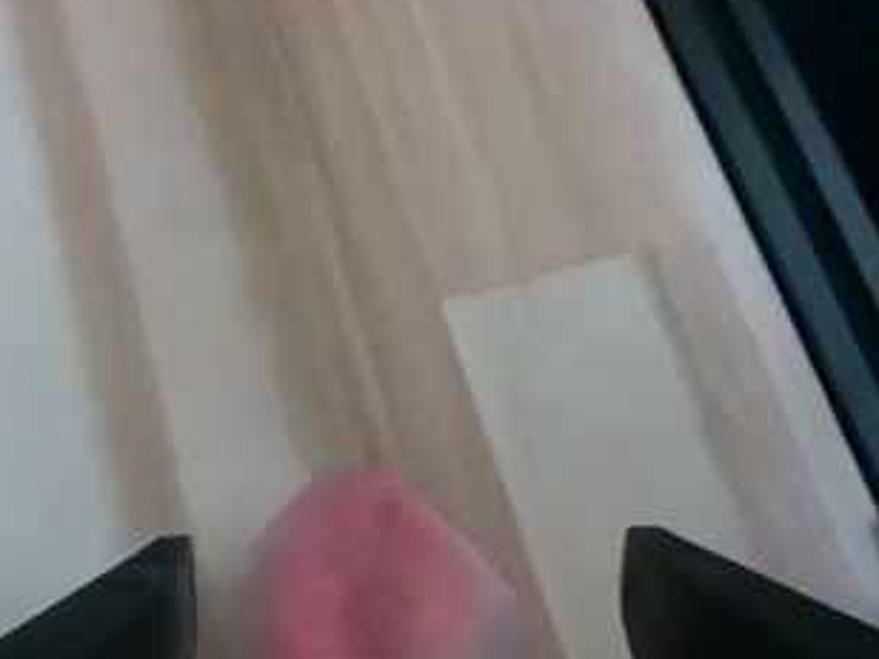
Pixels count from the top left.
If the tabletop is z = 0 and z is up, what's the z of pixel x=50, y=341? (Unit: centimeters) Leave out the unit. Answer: 0.0
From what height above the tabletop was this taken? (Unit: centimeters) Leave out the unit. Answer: 12.2
